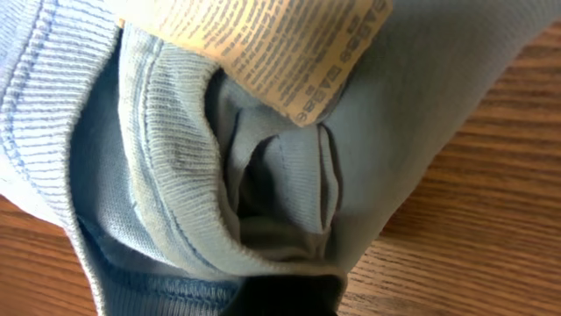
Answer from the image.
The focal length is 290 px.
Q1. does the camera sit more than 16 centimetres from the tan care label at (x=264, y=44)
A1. No.

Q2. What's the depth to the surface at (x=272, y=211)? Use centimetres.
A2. 9.5 centimetres.

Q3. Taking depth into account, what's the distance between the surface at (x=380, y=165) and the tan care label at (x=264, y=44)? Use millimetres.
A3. 52 millimetres.

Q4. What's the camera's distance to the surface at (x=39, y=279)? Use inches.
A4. 6.8 inches.

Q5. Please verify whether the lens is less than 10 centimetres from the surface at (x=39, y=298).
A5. No.

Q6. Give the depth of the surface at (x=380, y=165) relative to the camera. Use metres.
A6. 0.091 metres.

